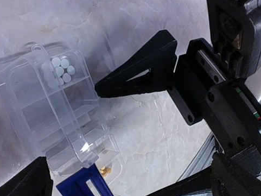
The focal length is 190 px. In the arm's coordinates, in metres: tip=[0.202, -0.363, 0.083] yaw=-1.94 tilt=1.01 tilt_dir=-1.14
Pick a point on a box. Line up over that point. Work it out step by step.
Box: pixel (57, 106)
Going straight down, the gripper lands at: (61, 147)
Gap right in the image ≈ -0.003 m
Gap up in the image ≈ 0.035 m
Image right, in the arm's axes = (cos(yaw), sin(yaw)) = (cos(-1.94), sin(-1.94)) = (-0.361, -0.933)
Image up, in the arm's axes = (-sin(yaw), cos(yaw)) = (0.933, -0.361)
Move = gap right * image right + gap up * image up = -0.003 * (-0.361, -0.933) + 0.035 * (0.933, -0.361) = (0.034, -0.010) m
New position = tip + move = (0.202, -0.363) + (0.034, -0.010) = (0.236, -0.373) m
Distance to move = sqrt(0.034^2 + (-0.010)^2) = 0.035 m
Lined up already (within 0.02 m)? 0.035 >= 0.02, so no
